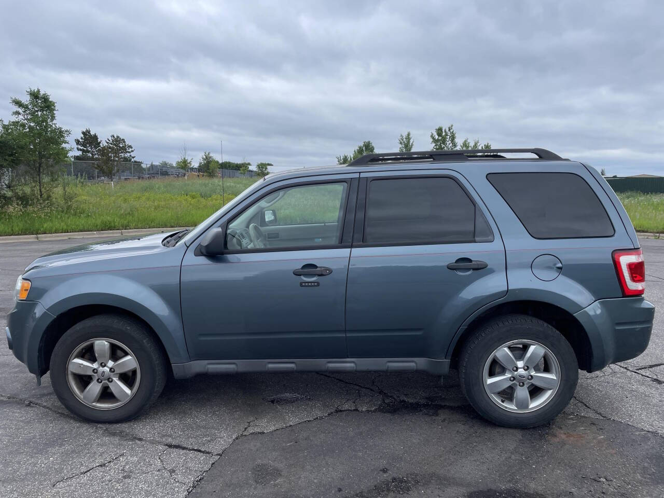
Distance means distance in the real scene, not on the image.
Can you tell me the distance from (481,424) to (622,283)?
4.44 feet

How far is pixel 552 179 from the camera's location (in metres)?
3.50

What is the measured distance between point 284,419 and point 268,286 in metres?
0.99

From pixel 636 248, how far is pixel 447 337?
1.40 metres

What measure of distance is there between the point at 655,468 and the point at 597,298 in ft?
3.43

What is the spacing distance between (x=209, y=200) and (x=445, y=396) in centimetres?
2352

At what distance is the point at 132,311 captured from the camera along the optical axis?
337cm

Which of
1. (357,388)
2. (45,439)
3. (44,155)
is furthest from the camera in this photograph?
(44,155)

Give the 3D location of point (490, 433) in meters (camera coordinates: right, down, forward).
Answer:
(1.08, 1.25, 3.36)

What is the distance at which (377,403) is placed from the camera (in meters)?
3.82

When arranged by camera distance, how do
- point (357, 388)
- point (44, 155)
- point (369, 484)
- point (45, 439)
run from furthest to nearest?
point (44, 155), point (357, 388), point (45, 439), point (369, 484)

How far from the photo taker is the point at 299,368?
11.5 ft

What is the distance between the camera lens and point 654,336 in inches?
215

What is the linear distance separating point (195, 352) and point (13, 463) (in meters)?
1.22

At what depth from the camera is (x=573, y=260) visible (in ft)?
10.9

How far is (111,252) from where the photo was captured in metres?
3.66

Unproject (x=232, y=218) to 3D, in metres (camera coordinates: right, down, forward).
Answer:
(-0.71, -0.22, 3.50)

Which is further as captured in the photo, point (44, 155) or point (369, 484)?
point (44, 155)

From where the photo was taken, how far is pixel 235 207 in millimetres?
3535

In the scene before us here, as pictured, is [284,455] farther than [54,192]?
No

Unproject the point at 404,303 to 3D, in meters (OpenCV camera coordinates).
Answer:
(0.49, 0.37, 3.34)

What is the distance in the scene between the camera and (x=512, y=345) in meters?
3.37
